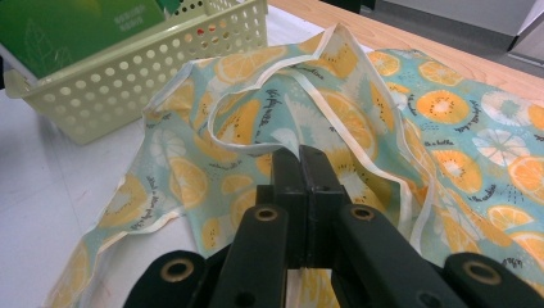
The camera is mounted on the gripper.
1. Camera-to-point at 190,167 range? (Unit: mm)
around 230 mm
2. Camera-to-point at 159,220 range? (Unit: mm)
around 240 mm
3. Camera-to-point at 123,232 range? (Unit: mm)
around 230 mm
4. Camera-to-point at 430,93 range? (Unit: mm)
around 302 mm
